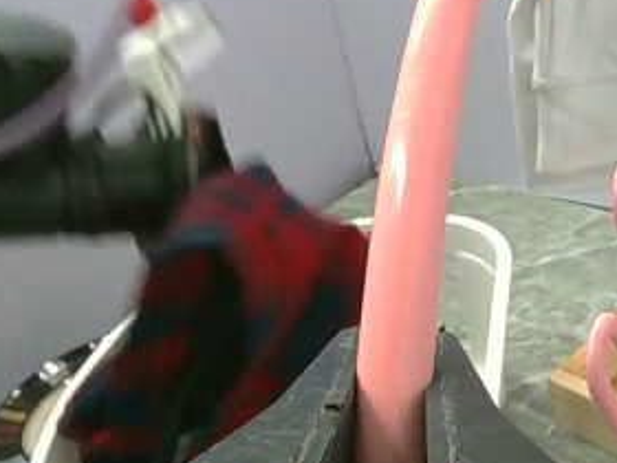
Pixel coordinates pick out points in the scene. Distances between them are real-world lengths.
- the spot at (598, 84)–the spot at (349, 135) distance: 70.6 centimeters
- the spot at (20, 186) to the spot at (67, 128) dist: 3.9 centimeters
- camera range to the spot at (598, 84): 55.9 centimeters
